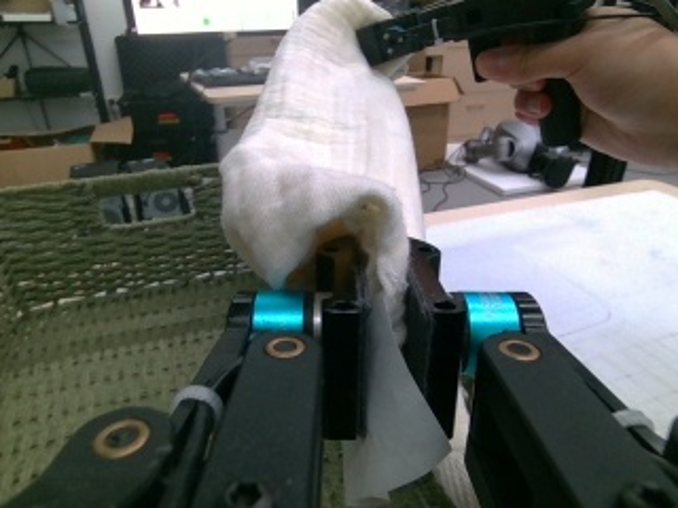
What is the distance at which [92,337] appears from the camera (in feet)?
1.238

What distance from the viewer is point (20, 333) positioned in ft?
1.250

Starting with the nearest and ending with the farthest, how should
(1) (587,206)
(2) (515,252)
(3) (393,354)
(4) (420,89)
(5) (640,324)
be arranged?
(3) (393,354) → (5) (640,324) → (2) (515,252) → (1) (587,206) → (4) (420,89)

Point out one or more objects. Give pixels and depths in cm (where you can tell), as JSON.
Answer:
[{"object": "green basket", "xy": [15, 286], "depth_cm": 39.2}, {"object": "white towel", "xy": [331, 149]}]

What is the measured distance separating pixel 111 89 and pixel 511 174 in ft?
8.043

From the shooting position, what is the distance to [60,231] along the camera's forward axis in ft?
1.281

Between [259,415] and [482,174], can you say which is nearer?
[259,415]

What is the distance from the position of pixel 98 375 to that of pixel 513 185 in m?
2.440

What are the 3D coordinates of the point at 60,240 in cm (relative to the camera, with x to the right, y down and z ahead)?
(-24.3, -1.2, 39.3)

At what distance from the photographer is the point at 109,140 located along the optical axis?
2293mm

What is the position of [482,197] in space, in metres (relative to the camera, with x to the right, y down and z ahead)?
(0.745, -0.294, 2.420)

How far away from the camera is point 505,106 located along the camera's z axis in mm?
3170

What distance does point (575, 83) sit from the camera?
263mm

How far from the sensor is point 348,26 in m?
0.279

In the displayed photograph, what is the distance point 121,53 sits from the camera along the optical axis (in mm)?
2658

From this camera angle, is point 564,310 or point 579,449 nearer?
point 579,449

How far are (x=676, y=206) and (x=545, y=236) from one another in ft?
0.787

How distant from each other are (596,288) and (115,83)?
303.3cm
